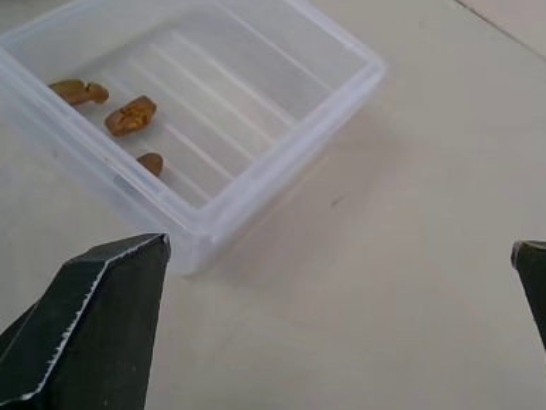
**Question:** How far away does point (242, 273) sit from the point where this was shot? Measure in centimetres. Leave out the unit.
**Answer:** 20.1

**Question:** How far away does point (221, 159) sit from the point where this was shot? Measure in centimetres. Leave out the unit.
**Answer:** 22.0

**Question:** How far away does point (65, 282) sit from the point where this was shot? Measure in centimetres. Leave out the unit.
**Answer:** 7.4

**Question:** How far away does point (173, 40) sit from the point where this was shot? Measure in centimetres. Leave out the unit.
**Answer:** 24.9

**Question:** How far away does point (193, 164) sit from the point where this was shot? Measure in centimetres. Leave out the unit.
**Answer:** 21.6

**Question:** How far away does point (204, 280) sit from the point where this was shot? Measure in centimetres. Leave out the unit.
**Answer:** 19.6

